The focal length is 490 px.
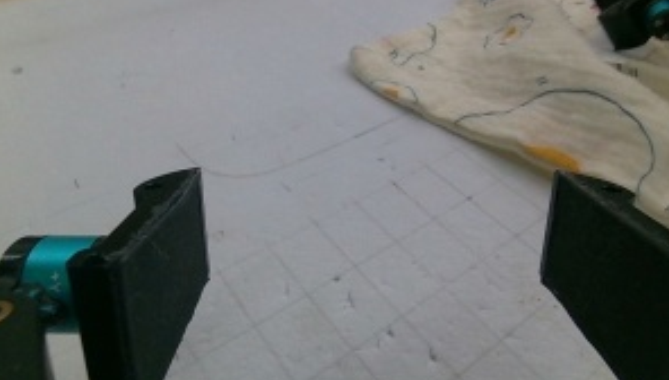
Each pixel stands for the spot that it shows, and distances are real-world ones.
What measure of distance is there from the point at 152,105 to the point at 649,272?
21.5cm

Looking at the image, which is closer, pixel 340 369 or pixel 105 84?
pixel 340 369

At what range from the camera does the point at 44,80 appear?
24.3 centimetres

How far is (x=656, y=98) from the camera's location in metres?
0.207

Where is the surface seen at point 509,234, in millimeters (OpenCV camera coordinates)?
(66, 17, 186)

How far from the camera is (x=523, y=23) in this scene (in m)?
0.272

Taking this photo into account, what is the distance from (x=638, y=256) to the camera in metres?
0.076

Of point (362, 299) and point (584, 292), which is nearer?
point (584, 292)

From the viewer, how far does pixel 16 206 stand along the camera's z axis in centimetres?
18.1

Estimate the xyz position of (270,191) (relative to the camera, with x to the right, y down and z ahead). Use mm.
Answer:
(-26, 0, 195)

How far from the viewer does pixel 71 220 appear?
17.8cm

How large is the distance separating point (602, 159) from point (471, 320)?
0.319 feet

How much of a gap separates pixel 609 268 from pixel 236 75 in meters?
0.211

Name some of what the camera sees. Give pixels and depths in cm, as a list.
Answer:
- cloth (550,75): 23.3 cm

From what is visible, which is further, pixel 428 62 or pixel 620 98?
pixel 428 62

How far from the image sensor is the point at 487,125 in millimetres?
228

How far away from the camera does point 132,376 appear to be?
69 mm

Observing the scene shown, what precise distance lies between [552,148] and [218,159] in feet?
0.469
